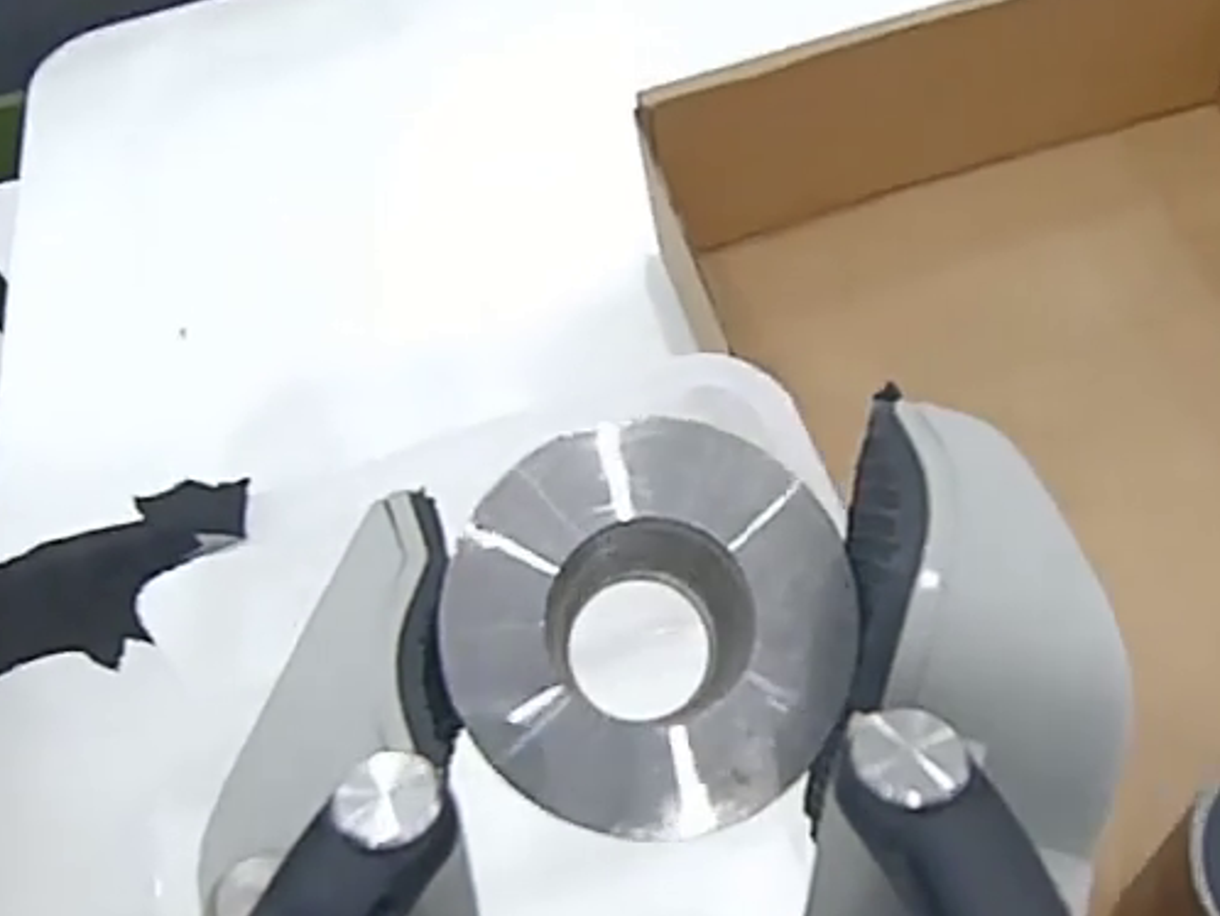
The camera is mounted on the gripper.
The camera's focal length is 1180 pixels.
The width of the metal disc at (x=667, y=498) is 3.9 cm.
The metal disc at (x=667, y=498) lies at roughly 11.5 cm from the camera.
